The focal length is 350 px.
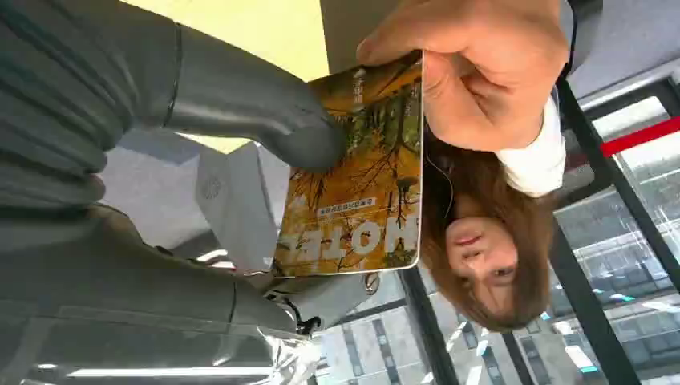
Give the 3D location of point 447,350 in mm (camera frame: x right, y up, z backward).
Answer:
(950, -1383, -3078)

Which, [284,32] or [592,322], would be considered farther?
[592,322]

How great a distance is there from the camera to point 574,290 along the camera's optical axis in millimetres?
2755

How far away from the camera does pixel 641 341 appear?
2498 millimetres

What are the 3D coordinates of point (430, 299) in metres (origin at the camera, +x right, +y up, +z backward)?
(0.840, -0.978, -3.242)

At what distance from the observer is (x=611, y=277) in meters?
2.662

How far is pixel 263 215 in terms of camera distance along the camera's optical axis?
1.461m

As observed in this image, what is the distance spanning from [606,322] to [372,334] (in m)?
1.925

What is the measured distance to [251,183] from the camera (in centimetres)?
149.2

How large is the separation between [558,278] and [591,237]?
41.9cm

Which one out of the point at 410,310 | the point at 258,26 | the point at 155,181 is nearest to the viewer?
the point at 258,26

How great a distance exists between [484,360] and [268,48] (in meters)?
3.216

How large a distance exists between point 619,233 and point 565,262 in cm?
44.2

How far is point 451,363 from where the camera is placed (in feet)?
9.942

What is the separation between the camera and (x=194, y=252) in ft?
10.336

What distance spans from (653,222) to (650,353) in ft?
3.101

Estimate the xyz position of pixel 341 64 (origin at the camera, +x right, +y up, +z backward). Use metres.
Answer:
(0.000, 0.092, -0.244)

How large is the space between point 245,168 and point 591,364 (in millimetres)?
2921

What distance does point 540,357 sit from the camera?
2.759m

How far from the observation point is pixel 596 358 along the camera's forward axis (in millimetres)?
2600

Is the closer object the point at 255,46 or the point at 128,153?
the point at 255,46

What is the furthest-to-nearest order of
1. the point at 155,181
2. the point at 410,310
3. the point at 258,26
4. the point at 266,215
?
1. the point at 410,310
2. the point at 155,181
3. the point at 266,215
4. the point at 258,26
